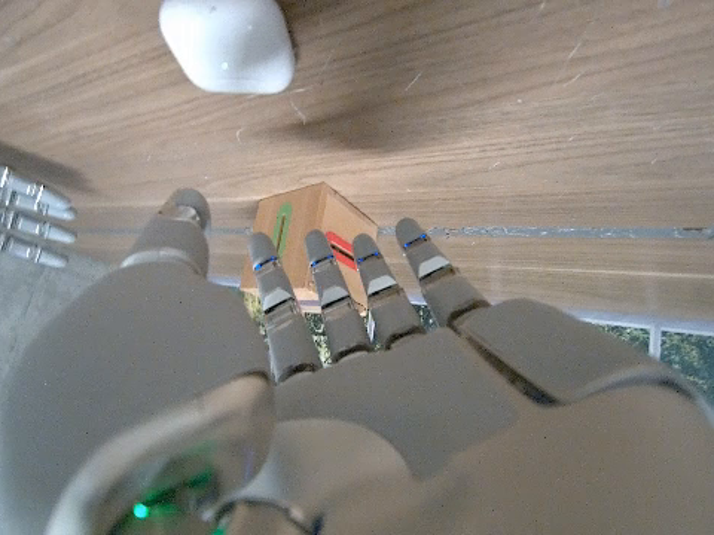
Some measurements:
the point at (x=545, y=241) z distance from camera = 33 centimeters
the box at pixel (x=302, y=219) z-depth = 28 centimeters
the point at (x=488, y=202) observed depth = 28 centimeters
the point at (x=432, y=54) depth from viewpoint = 16 centimeters
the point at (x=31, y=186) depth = 31 centimeters
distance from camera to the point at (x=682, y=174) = 22 centimeters
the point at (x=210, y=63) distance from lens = 14 centimeters
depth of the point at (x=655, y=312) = 47 centimeters
